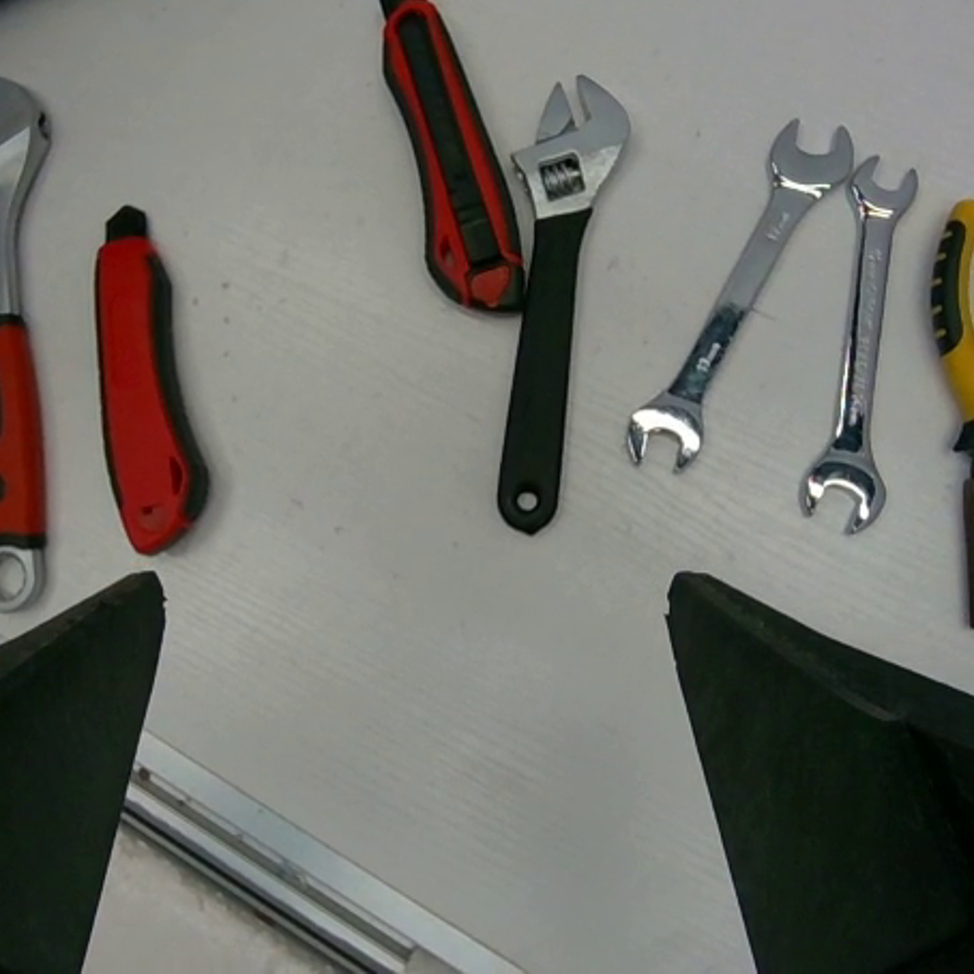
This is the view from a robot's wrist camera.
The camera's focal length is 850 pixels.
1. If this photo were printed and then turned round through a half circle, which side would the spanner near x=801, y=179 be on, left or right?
left
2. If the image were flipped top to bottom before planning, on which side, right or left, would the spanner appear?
right
